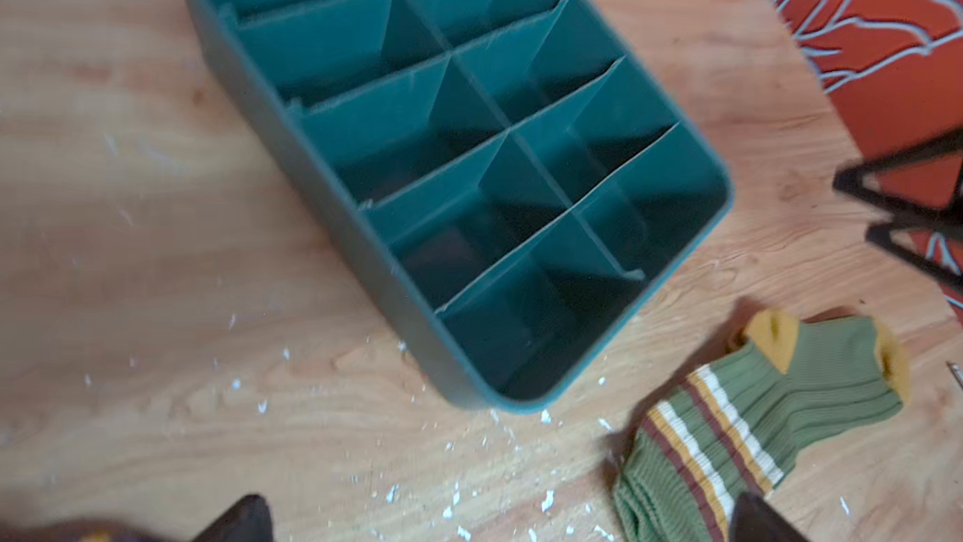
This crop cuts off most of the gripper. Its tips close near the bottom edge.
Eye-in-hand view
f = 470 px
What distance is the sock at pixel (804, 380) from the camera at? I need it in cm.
The sock at pixel (804, 380) sits about 37.8 cm away.
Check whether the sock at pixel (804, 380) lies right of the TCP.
Yes
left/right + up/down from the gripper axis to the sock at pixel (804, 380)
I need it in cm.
Aligning the claw with the sock at pixel (804, 380) in the gripper frame takes 25.2 cm right and 16.9 cm down.
